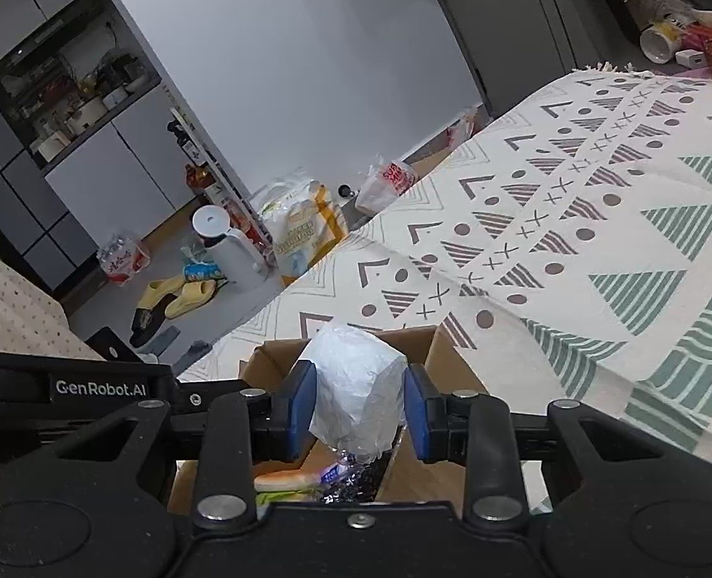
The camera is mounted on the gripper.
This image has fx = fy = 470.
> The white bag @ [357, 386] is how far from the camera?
13 centimeters
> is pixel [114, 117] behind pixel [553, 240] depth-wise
yes
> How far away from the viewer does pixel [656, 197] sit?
35 centimeters
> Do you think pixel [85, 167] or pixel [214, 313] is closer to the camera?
pixel [214, 313]
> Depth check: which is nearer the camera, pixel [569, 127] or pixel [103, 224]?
pixel [569, 127]
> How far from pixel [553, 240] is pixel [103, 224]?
252 centimeters
